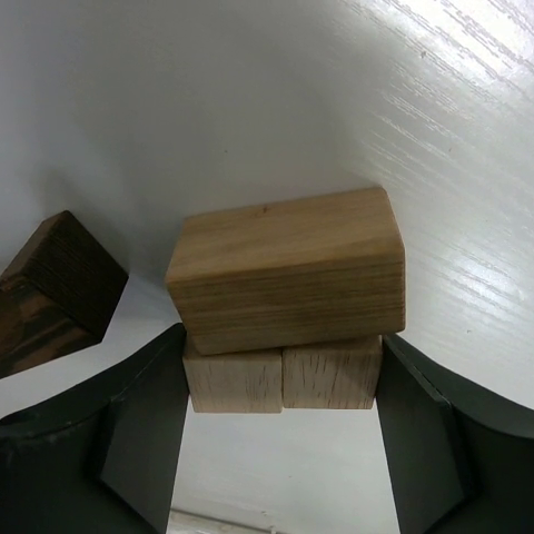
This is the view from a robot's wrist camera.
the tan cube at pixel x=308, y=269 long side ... 5.8 cm.
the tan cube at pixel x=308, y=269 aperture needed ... 4.0 cm.
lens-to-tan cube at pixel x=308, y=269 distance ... 10.5 cm.
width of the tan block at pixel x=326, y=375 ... 2.8 cm.
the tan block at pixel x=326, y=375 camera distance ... 13.0 cm.
